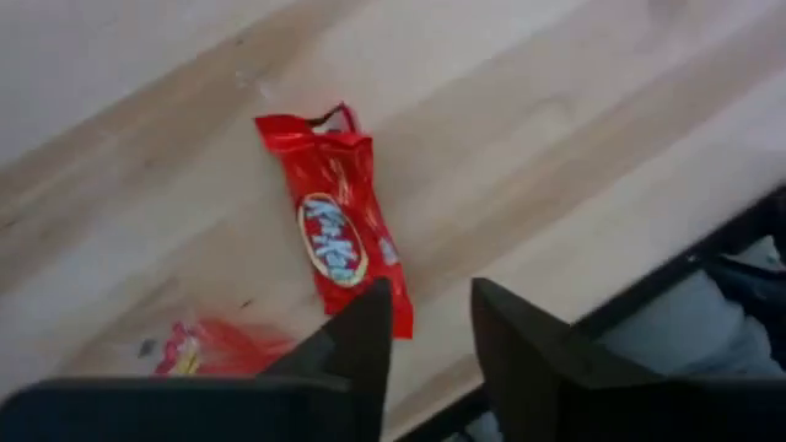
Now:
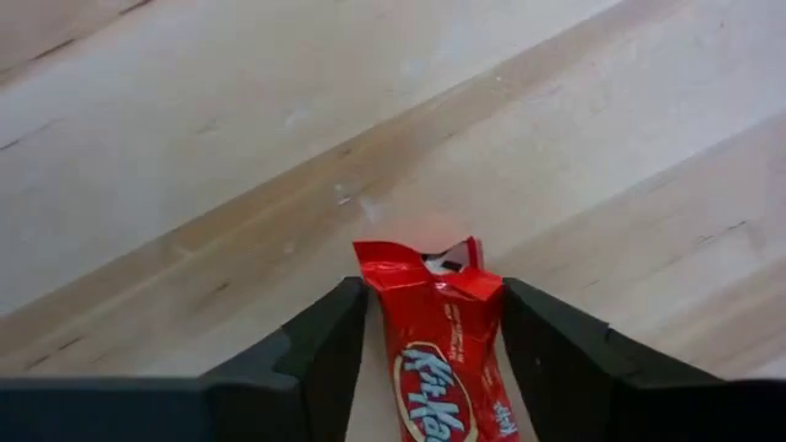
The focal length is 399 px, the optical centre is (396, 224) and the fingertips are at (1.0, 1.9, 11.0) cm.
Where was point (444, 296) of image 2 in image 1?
[328, 152]
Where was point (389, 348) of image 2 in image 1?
[293, 195]
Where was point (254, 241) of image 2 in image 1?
[174, 120]
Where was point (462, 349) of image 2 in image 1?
[348, 195]
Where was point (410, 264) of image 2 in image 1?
[301, 132]
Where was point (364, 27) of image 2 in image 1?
out of view
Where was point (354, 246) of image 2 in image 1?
[255, 121]
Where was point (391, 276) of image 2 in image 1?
[287, 142]
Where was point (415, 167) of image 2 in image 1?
[300, 54]
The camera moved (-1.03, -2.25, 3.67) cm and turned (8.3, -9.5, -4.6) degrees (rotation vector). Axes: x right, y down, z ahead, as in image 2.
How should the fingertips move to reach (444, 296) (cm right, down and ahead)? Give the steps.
In image 1: (328, 152)
Lens distortion: small
Corrected for the turn = (328, 152) rotated by (-8.3, 9.5, 4.6) degrees = (399, 209)
Disparity in y = 209 − 296 = -87 px
Pixels from centre = 209 − 224 = -15 px
Depth = (focal length × move down − pixels from centre × move ahead) ÷ disparity = (399 × (-2.25) − (-15) × 3.67) ÷ (-87) = (-897.75 − (-55.05)) ÷ (-87) = -842.7 ÷ (-87) = 9.7 cm
Right of the camera = (x − centre x) × depth ÷ focal length = (444 − 396) × 9.7 ÷ 399 = 1.2 cm
Down from the camera = (y − centre y) × depth ÷ focal length = (296 − 224) × 9.7 ÷ 399 = 1.8 cm
Offset = (right, down, depth) − fingertips = (1.2, 1.8, 9.7) − (1.0, 1.9, 11.0) = (0.2, -0.1, -1.3) cm
Between the fingers? yes
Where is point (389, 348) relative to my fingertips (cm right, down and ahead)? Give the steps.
In image 1: (293, 195)
Lens distortion: small
Corrected for the turn = (293, 195) rotated by (-8.3, 9.5, 4.6) degrees = (362, 248)
Disparity in y = 248 − 348 = -100 px
Pixels from centre = 248 − 224 = 24 px
Depth = (focal length × move down − pixels from centre × move ahead) ÷ disparity = (399 × (-2.25) − 24 × 3.67) ÷ (-100) = (-897.75 − 88.08) ÷ (-100) = -985.83 ÷ (-100) = 9.9 cm
Right of the camera = (x − centre x) × depth ÷ focal length = (389 − 396) × 9.9 ÷ 399 = -0.2 cm
Down from the camera = (y − centre y) × depth ÷ focal length = (348 − 224) × 9.9 ÷ 399 = 3.1 cm
Offset = (right, down, depth) − fingertips = (-0.2, 3.1, 9.9) − (1.0, 1.9, 11.0) = (-1.2, 1.2, -1.1) cm
Between the fingers? yes
